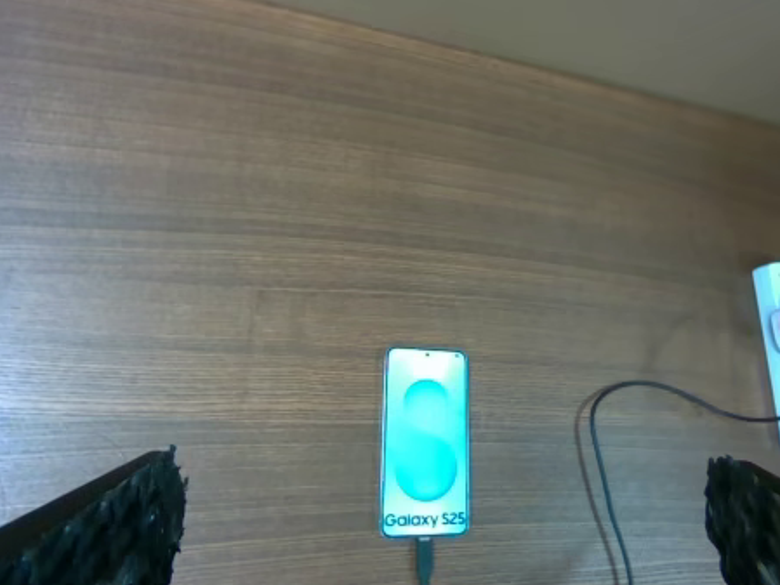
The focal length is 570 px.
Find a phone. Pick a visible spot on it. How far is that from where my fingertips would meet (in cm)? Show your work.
Where the fingertips would meet: pixel (450, 485), depth ≈ 9.5 cm
Phone: pixel (426, 403), depth ≈ 46.1 cm
Ahead = object depth − fingertip depth = 46.1 − 9.5 = 36.6 cm
Right of the fingertips ≈ -2.3 cm
Down from the fingertips ≈ 6.2 cm
Distance = √(ahead² + right² + down²) = √(36.6² + (-2.3)² + 6.2²) = 37.2 cm
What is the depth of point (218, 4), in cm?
51.5
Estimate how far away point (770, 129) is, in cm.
73.8
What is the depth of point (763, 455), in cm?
57.1
